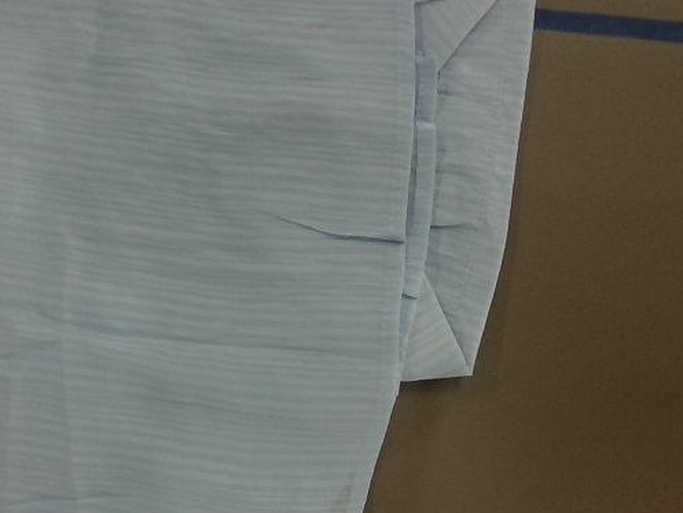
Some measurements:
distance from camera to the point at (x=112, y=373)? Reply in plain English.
Roughly 29.3 cm from the viewpoint.

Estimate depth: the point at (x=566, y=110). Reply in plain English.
Roughly 29.7 cm from the viewpoint.

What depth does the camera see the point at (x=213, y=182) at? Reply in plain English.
Close to 30.0 cm.

